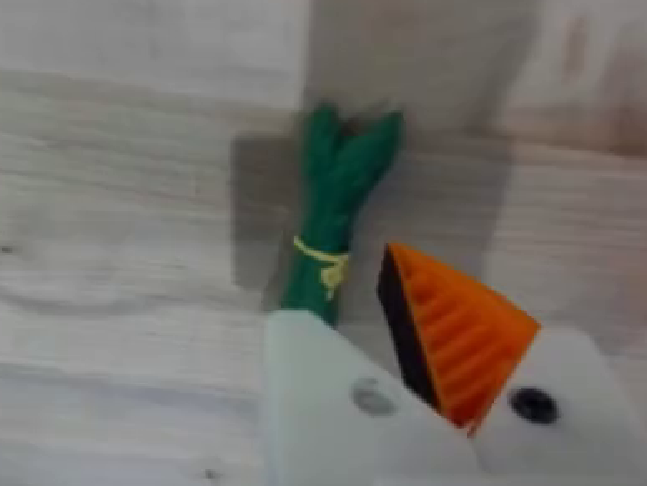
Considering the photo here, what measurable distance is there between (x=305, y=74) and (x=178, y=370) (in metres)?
0.136

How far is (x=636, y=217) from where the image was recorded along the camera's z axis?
0.250 metres

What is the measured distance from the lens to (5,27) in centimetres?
19.2

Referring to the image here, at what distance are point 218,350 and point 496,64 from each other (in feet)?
0.502

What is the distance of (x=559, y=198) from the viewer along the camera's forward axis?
0.244 m

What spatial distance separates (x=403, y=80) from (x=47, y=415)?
0.209 meters

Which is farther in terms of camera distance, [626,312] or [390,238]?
[626,312]

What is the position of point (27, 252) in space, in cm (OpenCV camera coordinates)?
(-11.8, 0.3, 22.8)

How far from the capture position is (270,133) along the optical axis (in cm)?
21.9

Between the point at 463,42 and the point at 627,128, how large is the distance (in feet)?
0.228

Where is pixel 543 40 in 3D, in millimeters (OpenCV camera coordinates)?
(71, -67, 216)

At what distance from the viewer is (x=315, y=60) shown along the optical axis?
0.689 ft

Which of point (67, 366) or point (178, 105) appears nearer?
point (178, 105)

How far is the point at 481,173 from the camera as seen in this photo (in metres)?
0.236

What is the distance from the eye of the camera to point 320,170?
21.7 centimetres

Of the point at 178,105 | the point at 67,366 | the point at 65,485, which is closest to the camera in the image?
the point at 178,105

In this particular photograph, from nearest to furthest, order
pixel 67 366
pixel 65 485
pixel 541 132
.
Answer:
pixel 541 132 → pixel 67 366 → pixel 65 485

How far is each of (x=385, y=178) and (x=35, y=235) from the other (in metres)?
0.137

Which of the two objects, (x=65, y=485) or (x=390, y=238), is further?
(x=65, y=485)

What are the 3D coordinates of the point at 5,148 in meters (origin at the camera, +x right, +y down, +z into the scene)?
(-0.116, -0.035, 0.210)

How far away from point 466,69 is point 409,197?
4.8 cm

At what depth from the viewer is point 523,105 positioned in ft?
0.740

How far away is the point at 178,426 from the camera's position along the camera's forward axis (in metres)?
0.272
